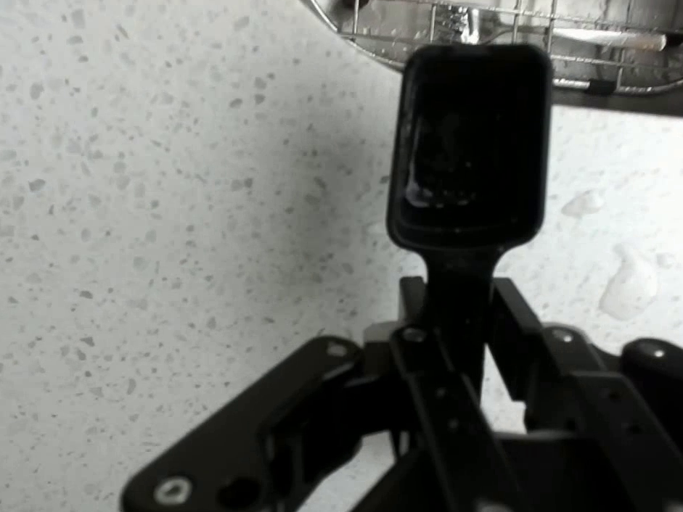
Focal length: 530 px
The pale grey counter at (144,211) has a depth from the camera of 7 inches.
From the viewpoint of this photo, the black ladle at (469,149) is 5 inches away.
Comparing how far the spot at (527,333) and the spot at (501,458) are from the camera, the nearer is the spot at (501,458).
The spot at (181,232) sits 7 inches from the camera.
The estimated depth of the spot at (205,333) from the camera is 8 inches.
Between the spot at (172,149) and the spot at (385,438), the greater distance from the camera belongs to the spot at (385,438).
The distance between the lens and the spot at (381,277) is 8 inches.
